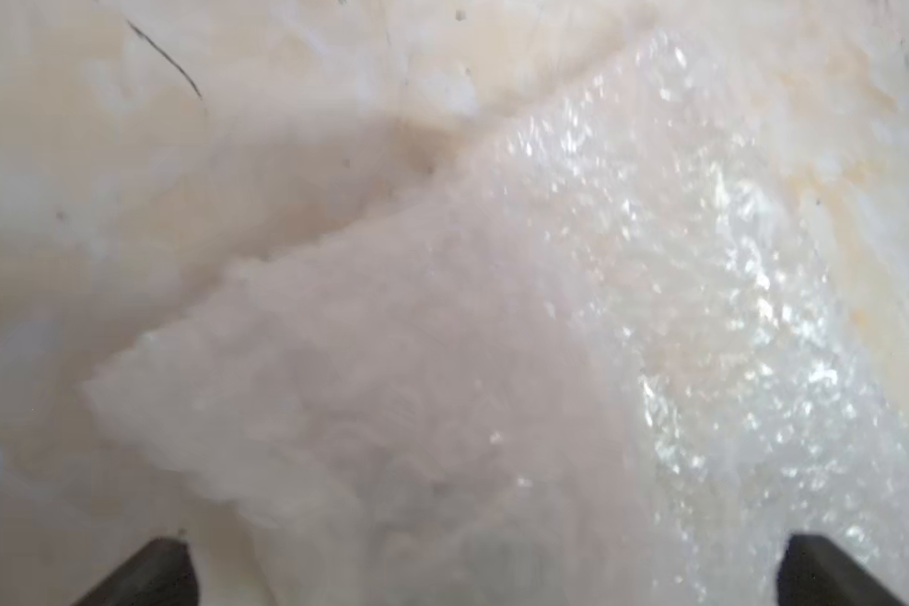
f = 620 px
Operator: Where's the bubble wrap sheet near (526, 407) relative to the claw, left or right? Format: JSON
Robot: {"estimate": "right"}
